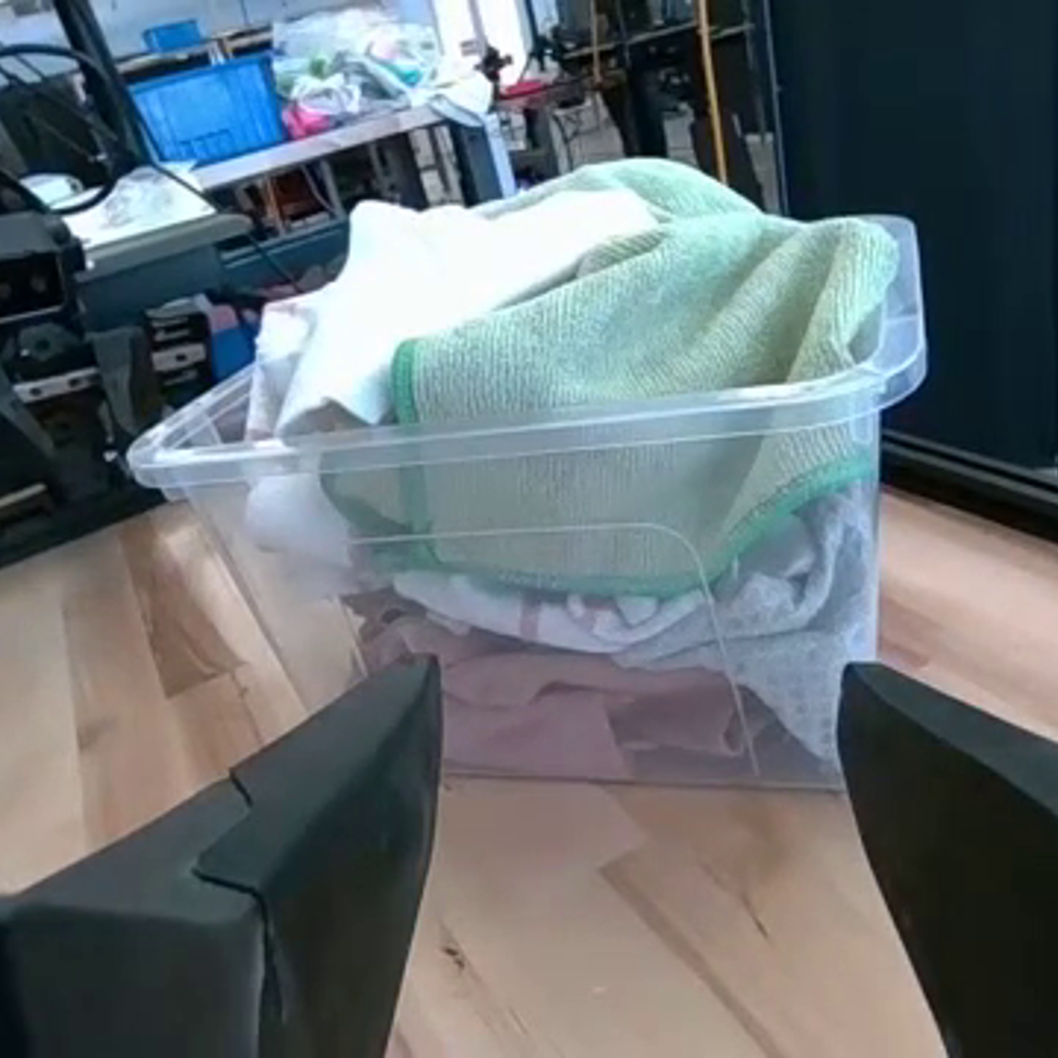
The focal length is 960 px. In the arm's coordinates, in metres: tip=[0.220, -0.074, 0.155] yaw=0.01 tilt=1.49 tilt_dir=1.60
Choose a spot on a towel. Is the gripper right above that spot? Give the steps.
Towel: at (721, 304)
Where the gripper would land: below the picture
Offset right in the picture ≈ 0.040 m
Offset up in the picture ≈ 0.201 m
Picture right, in the arm's axes = (cos(yaw), sin(yaw)) = (cos(0.01), sin(0.01)) = (1.000, 0.010)
Picture up, in the arm's axes = (-sin(yaw), cos(yaw)) = (-0.010, 1.000)
Move = offset right * picture right + offset up * picture up = 0.040 * (1.000, 0.010) + 0.201 * (-0.010, 1.000) = (0.038, 0.201) m
New position = tip + move = (0.220, -0.074) + (0.038, 0.201) = (0.258, 0.127) m
Distance to move = sqrt(0.038^2 + 0.201^2) = 0.205 m
Lined up (within 0.02 m)? 0.205 >= 0.02, so no
